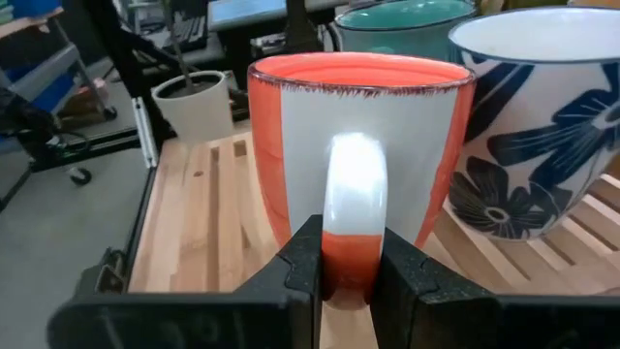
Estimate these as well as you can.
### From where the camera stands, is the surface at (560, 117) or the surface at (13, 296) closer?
the surface at (560, 117)

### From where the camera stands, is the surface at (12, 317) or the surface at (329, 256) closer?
the surface at (329, 256)

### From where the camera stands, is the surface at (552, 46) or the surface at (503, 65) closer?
the surface at (503, 65)

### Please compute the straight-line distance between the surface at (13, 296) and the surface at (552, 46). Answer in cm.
191.7cm

